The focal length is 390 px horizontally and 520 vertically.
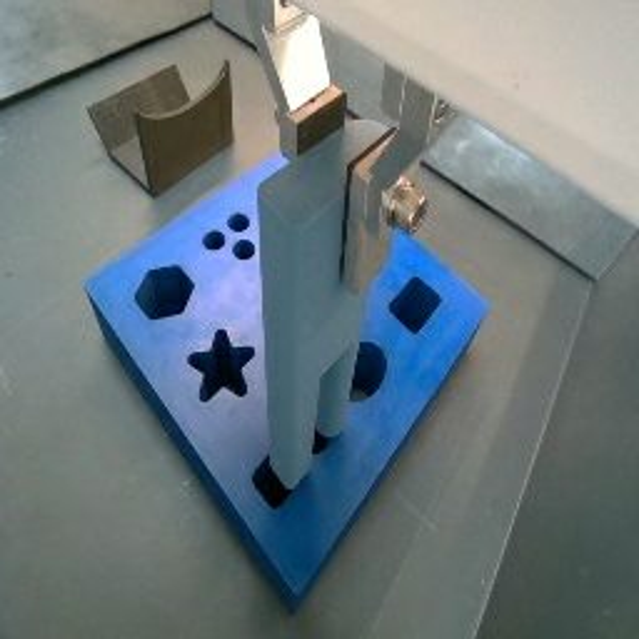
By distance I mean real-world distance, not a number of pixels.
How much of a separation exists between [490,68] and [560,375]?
0.361m

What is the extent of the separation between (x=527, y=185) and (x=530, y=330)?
146 mm

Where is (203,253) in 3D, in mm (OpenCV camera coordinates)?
(-88, -42, 318)

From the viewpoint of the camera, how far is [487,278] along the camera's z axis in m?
0.409

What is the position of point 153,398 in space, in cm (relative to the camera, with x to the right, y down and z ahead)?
(-11.1, 4.0, 27.3)

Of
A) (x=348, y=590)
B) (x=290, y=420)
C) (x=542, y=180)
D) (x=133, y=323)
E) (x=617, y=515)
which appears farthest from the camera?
(x=542, y=180)

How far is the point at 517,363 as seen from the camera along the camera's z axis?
1.176 ft

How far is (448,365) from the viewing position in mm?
288

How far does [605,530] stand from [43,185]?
0.530 metres

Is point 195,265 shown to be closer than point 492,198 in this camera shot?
Yes

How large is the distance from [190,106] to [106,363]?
21.9 centimetres

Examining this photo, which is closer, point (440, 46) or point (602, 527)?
point (440, 46)

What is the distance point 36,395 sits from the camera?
0.300 metres

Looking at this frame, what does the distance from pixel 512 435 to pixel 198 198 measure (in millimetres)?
355

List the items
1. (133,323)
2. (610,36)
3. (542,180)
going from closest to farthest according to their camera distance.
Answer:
(610,36) → (133,323) → (542,180)

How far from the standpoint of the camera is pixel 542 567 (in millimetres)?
238

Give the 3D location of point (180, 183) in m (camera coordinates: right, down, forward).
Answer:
(-0.147, -0.117, 0.437)

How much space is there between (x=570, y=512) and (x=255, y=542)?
19.8cm

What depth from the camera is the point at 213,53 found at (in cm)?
58.8

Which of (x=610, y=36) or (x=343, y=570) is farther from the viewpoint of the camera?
(x=343, y=570)

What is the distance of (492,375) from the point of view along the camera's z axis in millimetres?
349

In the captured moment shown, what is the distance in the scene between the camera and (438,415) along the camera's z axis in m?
0.325

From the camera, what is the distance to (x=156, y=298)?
0.319 meters
